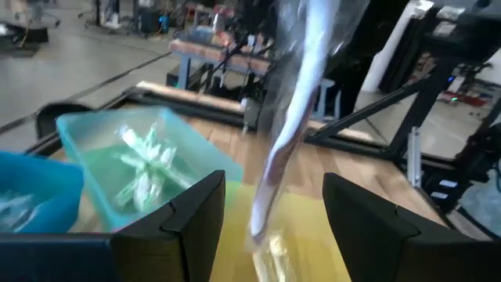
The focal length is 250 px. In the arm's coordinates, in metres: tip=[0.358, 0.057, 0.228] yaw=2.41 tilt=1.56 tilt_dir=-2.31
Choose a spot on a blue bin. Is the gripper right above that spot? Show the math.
Blue bin: pixel (42, 179)
Going straight down, the gripper lands at: (275, 187)
Error right in the picture ≈ -0.246 m
Error up in the picture ≈ 0.180 m
Picture right, in the arm's axes = (cos(yaw), sin(yaw)) = (cos(2.41), sin(2.41)) = (-0.744, 0.668)
Picture up, in the arm's axes = (-sin(yaw), cos(yaw)) = (-0.668, -0.744)
Move = error right · picture right + error up · picture up = -0.246 · (-0.744, 0.668) + 0.180 · (-0.668, -0.744) = (0.063, -0.298) m
Goal = tip + move = (0.358, 0.057) + (0.063, -0.298) = (0.421, -0.241) m
Length of the move = √(0.063² + (-0.298)²) = 0.305 m
Lined up (within 0.02 m)? 0.305 ≥ 0.02, so no
